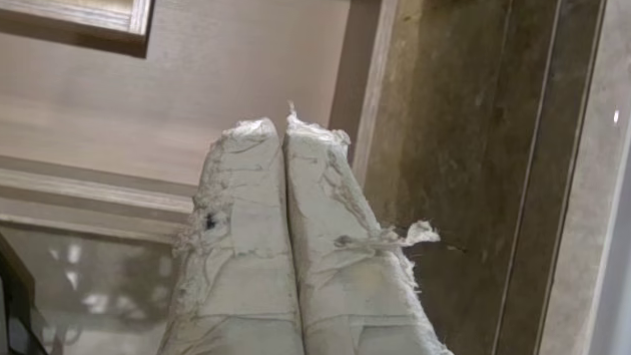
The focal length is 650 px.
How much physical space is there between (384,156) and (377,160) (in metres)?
0.025

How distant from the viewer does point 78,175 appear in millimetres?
760

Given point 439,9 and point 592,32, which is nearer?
point 592,32

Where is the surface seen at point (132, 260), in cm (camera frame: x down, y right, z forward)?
(13.8, -30.7, 104.7)

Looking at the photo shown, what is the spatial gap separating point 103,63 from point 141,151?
0.389 ft

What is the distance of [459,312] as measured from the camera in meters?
0.724

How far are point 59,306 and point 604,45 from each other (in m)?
0.862

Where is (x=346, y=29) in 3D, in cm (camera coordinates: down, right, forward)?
(-19.0, 3.6, 84.4)

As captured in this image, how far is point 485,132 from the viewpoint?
73.0 cm

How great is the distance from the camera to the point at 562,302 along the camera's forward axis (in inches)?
23.10

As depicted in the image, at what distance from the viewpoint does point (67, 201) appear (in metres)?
0.661

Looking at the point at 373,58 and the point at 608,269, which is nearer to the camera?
the point at 608,269

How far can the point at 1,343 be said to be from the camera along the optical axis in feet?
2.569

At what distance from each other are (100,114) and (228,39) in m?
0.187

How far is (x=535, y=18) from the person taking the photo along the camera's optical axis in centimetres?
67.4

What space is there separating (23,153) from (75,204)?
145mm

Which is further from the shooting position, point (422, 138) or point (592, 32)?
point (422, 138)

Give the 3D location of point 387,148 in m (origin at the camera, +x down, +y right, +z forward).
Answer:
(-0.042, 0.102, 0.983)

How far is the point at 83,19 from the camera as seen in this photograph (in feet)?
2.086

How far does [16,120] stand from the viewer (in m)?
0.743

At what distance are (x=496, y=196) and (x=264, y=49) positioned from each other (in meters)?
0.336
